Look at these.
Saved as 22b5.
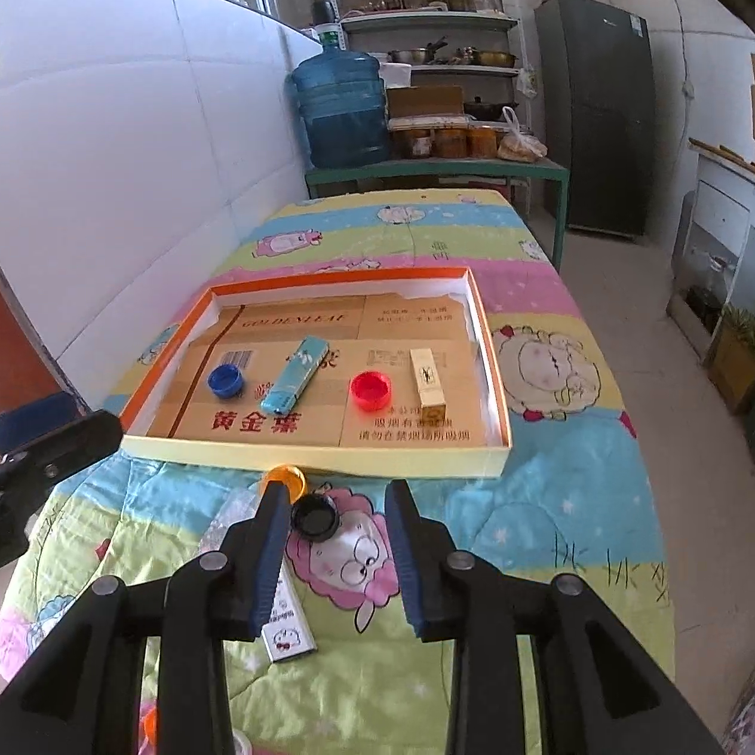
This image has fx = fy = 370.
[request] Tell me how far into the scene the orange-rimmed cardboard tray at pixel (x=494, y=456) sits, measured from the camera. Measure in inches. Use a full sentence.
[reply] The depth of the orange-rimmed cardboard tray at pixel (x=494, y=456) is 8.0 in.
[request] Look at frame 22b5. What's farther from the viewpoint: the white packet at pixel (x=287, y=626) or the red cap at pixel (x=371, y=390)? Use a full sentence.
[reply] Ranking the white packet at pixel (x=287, y=626) and the red cap at pixel (x=371, y=390) by depth, the farther comes out as the red cap.
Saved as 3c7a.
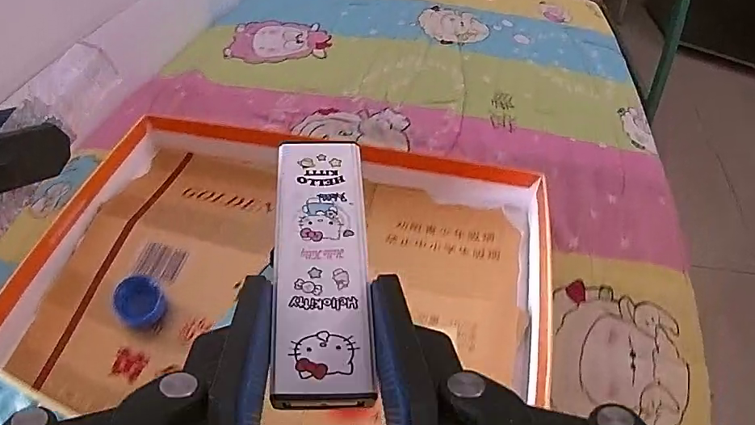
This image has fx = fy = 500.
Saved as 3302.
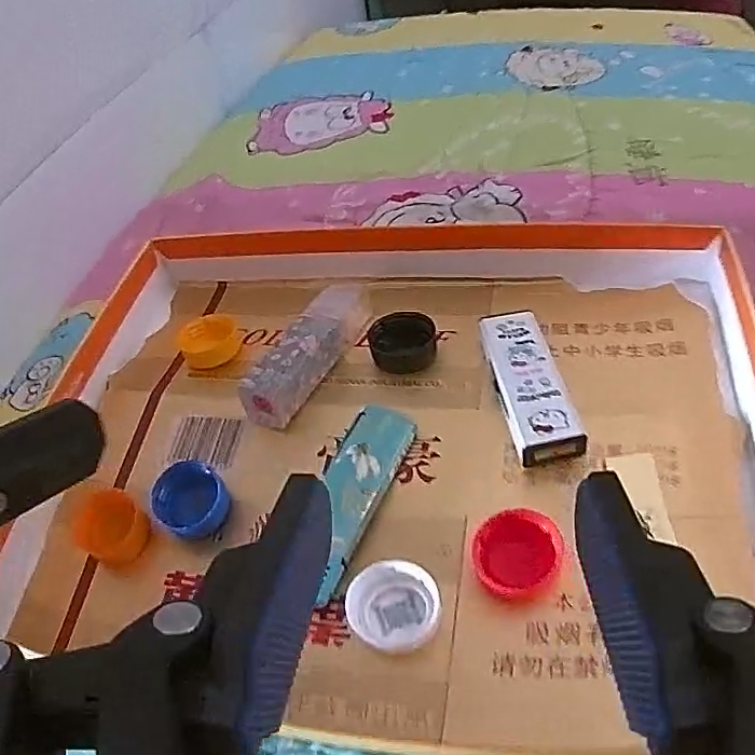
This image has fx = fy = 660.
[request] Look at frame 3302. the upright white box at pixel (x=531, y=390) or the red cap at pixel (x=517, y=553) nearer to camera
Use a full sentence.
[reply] Out of the upright white box at pixel (x=531, y=390) and the red cap at pixel (x=517, y=553), closest to the camera is the red cap.
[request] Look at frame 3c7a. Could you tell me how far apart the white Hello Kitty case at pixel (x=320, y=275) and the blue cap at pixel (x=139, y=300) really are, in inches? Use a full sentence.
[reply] Measured point to point, the white Hello Kitty case at pixel (x=320, y=275) and the blue cap at pixel (x=139, y=300) are 7.3 in apart.
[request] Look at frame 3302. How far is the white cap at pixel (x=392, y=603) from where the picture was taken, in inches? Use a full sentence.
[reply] Relative to the camera, the white cap at pixel (x=392, y=603) sits at a depth of 8.1 in.
